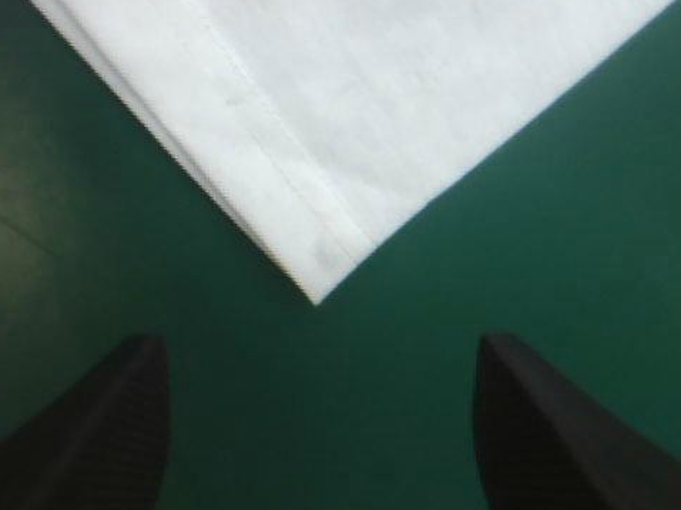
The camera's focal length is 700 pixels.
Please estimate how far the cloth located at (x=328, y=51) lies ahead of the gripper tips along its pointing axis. 4.8 centimeters ahead.
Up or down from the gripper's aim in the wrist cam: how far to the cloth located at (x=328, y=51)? The cloth located at (x=328, y=51) is 4.8 centimeters up.
